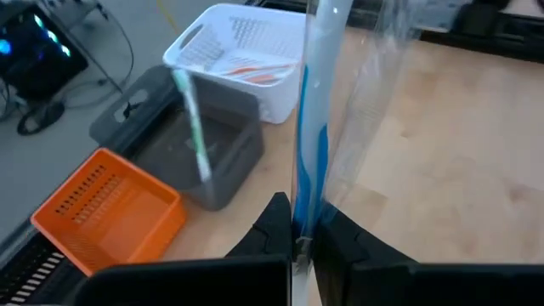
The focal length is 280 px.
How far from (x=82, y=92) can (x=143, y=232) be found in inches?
83.30

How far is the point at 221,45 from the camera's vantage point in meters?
0.482

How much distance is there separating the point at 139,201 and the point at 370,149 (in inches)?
12.28

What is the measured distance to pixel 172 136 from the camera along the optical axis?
1.393ft

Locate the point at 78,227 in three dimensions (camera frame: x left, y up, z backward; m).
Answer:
(0.255, -0.093, -0.355)

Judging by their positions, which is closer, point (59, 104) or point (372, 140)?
point (372, 140)

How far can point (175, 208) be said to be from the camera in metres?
0.301

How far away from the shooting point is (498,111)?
35.0 centimetres

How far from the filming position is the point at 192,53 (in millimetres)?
435

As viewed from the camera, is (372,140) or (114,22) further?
(114,22)

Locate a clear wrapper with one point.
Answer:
[310,127]

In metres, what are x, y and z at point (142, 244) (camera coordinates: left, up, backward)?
(0.133, -0.089, -0.277)

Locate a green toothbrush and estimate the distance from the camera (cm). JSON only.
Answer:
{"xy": [195, 127], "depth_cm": 35.8}

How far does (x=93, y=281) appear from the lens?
0.036 metres

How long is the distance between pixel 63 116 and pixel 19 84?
39.4cm

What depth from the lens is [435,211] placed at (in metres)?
0.298

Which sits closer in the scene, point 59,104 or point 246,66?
point 246,66

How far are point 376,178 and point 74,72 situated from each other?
2522mm

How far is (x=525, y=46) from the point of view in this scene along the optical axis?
37.7 cm
